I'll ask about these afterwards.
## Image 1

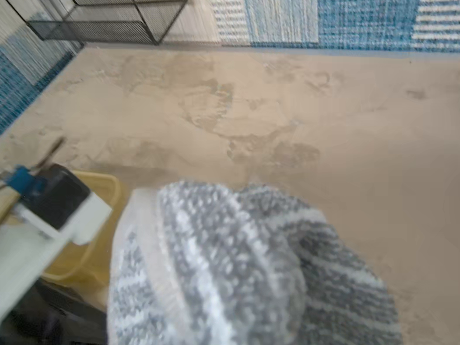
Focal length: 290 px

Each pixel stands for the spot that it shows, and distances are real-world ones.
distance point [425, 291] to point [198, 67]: 18.2 in.
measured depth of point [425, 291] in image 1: 10.8 in.
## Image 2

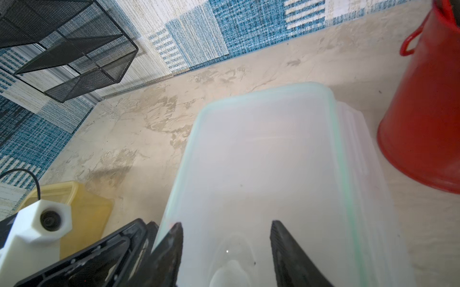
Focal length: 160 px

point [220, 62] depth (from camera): 15.4 in.
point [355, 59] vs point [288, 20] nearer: Point [355, 59].
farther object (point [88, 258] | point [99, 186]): Point [99, 186].
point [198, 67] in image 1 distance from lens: 21.7 in.
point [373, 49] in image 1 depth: 18.8 in.
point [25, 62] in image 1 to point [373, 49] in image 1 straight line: 30.2 in.
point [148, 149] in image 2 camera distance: 13.2 in.
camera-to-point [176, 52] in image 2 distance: 17.5 in.
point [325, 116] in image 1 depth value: 16.1 in.
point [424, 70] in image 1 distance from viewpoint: 15.9 in.
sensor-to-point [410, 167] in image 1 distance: 13.3 in.
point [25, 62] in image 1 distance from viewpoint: 27.3 in.
